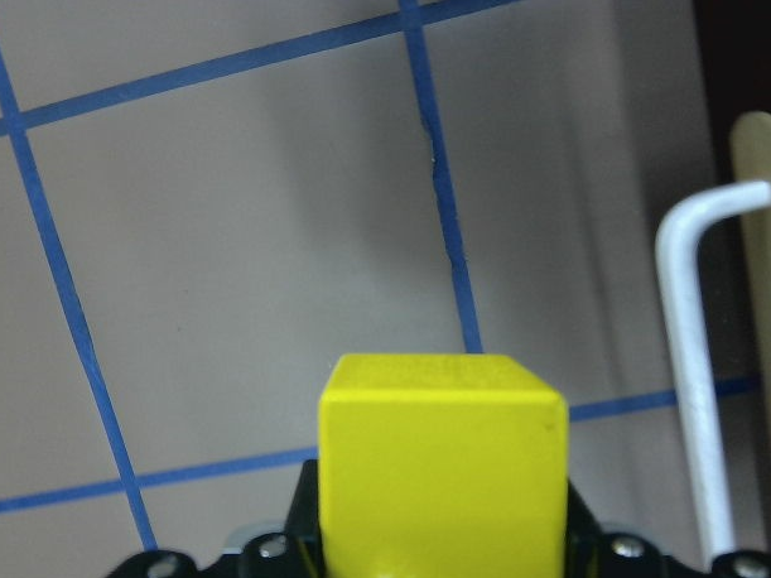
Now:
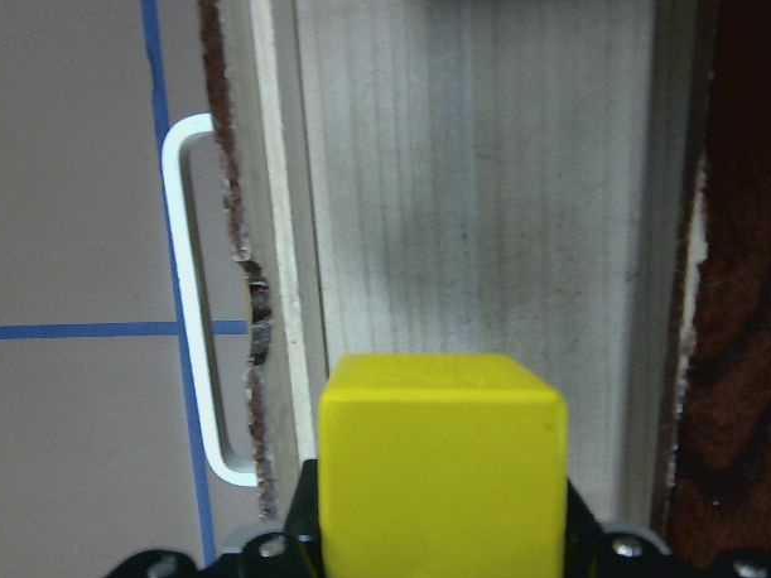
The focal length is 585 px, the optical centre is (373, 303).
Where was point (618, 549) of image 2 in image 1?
on the gripper
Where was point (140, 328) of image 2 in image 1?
hidden
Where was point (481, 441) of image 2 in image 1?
moved
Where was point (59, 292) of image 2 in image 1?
hidden
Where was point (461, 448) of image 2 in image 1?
moved
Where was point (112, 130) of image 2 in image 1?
[391, 213]
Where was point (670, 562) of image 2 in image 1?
on the gripper
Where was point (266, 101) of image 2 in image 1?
out of view
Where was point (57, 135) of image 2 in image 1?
[327, 229]
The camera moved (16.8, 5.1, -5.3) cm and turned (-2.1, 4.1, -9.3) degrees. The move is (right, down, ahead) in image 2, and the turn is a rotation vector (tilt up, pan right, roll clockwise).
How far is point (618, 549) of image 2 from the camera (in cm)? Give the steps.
Same point in image 1: it moves with the camera, so can't triangulate
Depth by eye ≈ 10.9 cm
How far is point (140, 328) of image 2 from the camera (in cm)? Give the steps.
Same point in image 1: hidden, so can't triangulate
Depth by eye ≈ 41.5 cm
